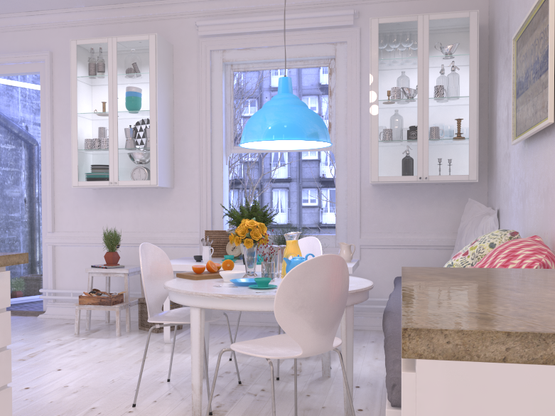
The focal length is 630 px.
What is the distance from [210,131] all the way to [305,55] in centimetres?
108

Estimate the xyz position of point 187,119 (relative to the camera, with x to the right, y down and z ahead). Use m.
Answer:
(-0.82, -0.81, 5.77)

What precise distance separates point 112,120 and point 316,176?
397 centimetres

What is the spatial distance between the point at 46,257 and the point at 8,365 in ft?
12.4

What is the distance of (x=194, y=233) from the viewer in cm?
575

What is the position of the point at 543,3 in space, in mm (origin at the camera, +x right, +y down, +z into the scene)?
(1216, -931, 2957)

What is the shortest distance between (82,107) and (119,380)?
9.04 feet

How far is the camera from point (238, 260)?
5070 millimetres

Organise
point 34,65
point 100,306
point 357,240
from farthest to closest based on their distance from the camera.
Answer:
point 34,65
point 357,240
point 100,306

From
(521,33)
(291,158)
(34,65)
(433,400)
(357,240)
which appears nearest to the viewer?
(433,400)

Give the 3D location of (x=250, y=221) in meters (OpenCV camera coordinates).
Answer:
(-0.16, 0.08, 3.66)

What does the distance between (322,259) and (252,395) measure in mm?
1308

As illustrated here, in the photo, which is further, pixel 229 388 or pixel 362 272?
pixel 362 272

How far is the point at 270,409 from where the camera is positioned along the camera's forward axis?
319 centimetres

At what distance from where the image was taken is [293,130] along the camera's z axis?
356 cm

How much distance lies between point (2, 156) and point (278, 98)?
4.17 metres

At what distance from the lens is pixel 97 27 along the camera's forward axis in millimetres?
5947

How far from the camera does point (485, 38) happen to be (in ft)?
17.3

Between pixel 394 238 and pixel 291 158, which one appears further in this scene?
pixel 291 158

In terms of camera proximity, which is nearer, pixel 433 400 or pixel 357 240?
pixel 433 400

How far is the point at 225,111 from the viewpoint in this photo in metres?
5.83

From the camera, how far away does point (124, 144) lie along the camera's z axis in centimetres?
547

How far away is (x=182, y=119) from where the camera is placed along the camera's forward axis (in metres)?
5.78
